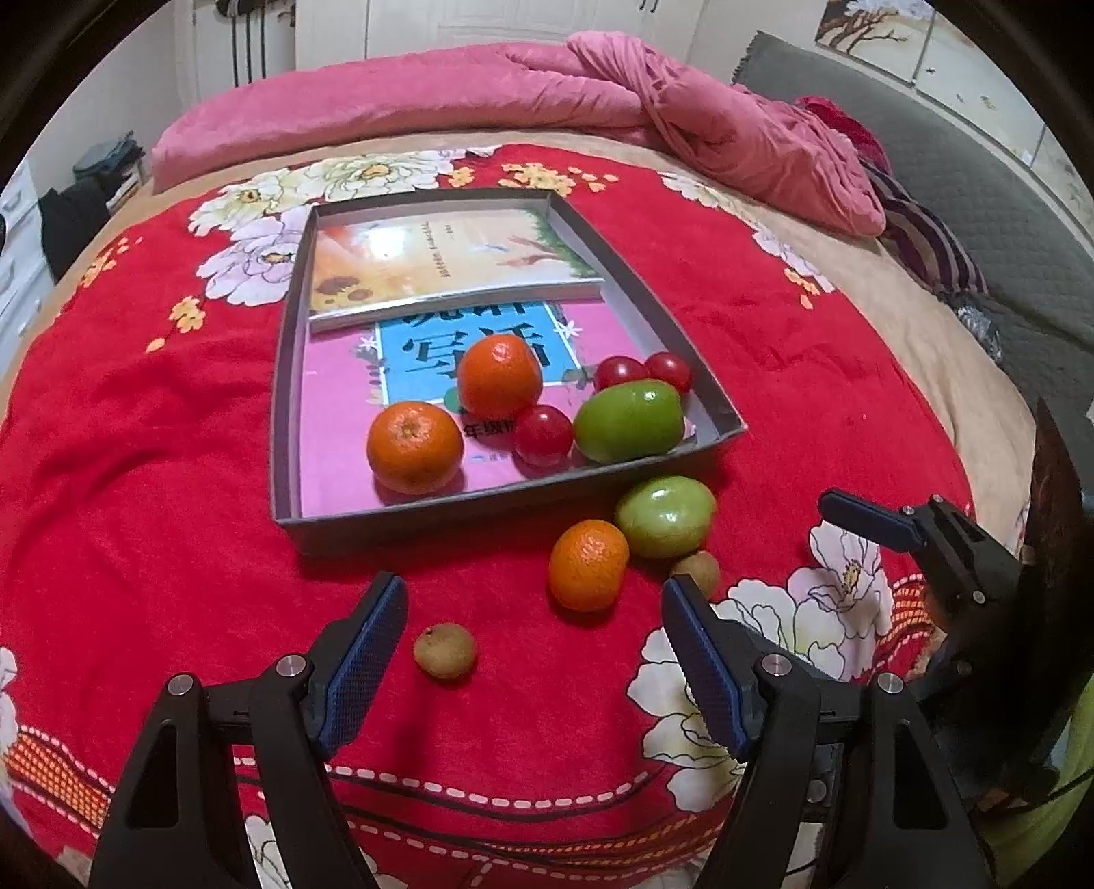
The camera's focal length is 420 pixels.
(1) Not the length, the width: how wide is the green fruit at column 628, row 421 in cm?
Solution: Around 3.4 cm, I'd say.
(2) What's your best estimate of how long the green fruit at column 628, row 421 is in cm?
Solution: I'd guess 5.0 cm.
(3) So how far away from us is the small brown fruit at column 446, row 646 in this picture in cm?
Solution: Roughly 14.6 cm from the viewpoint.
